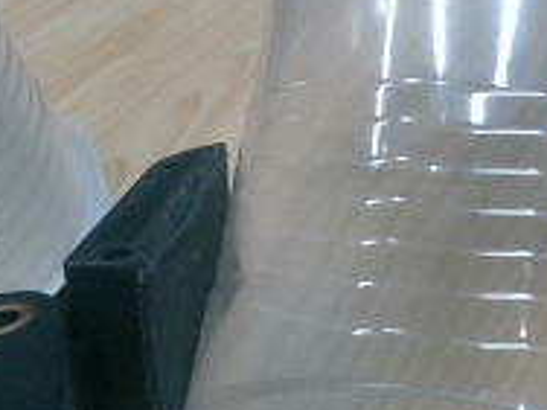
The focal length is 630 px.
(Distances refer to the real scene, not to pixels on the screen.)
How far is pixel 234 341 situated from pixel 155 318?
1.9cm

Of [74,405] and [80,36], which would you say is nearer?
[74,405]

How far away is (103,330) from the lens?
75 mm

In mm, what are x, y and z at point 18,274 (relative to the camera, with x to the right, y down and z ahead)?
(-40, 11, 108)

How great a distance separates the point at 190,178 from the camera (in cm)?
9.6

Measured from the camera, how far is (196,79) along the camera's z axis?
30.0 cm

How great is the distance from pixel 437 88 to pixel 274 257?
34mm

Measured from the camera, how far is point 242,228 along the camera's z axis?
0.321ft

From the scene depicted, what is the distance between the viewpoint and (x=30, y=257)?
0.109 meters

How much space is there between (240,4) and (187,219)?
283 millimetres

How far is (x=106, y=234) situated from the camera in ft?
0.265

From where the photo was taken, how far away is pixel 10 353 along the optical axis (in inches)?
2.59

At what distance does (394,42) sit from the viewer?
0.303 ft

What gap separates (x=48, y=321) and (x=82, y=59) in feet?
0.885

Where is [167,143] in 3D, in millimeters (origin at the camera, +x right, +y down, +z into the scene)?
(-43, -26, 271)

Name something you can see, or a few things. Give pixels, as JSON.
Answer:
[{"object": "clear plastic cup", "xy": [461, 216]}]

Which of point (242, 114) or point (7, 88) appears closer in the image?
point (7, 88)

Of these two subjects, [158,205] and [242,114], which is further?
[242,114]
